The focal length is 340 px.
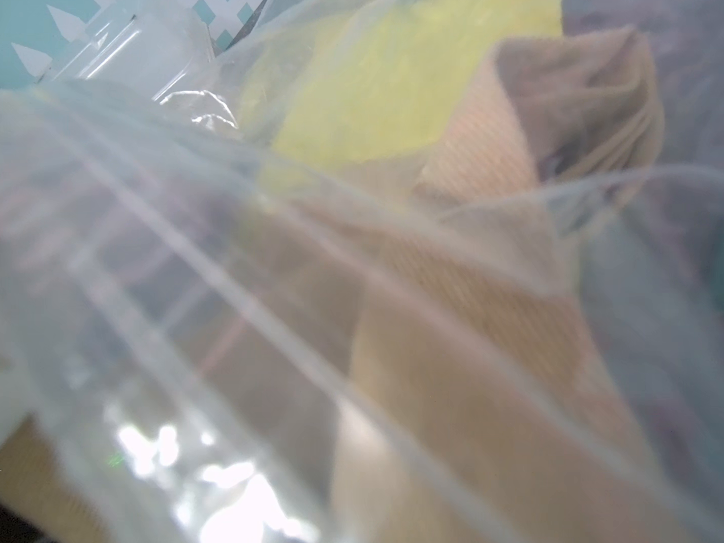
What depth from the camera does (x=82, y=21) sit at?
1.551 feet

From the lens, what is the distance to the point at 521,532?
2.48 inches

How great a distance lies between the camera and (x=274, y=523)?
6.7cm

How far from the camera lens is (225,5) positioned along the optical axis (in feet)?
1.89

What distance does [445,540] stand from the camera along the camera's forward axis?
0.06 meters

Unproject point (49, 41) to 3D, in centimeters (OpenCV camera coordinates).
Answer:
(-39.0, -26.9, 46.0)

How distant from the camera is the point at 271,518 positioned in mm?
68

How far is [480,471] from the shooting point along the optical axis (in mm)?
67

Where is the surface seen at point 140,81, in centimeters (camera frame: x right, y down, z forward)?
(-21.5, -17.4, 35.3)

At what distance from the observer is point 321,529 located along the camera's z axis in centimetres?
6.8

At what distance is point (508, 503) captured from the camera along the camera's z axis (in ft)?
0.21
